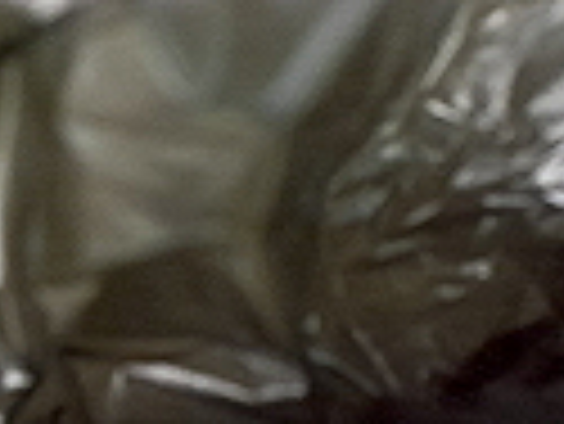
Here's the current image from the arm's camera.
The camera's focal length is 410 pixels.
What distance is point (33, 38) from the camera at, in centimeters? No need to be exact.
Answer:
10 cm
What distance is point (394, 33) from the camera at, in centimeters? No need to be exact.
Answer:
14 cm
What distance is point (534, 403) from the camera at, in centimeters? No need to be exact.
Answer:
14 cm
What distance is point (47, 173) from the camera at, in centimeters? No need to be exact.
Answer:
11 cm
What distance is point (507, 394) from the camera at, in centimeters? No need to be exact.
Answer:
15 cm
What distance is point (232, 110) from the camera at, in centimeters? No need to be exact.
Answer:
12 cm
